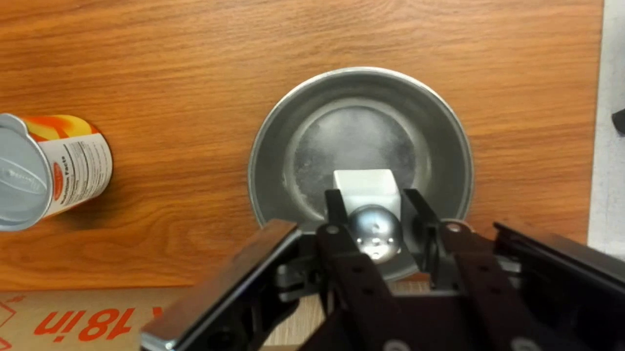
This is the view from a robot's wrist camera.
(1) Please give distance of pixel [572, 212] from pixel [358, 281]. In millimetres, please.
Solution: 215 millimeters
(2) Report the depth value at pixel [139, 255]. In millimetres, please.
Solution: 274 millimeters
(3) Where in the image can you see the shaker?
Solution: [366, 185]
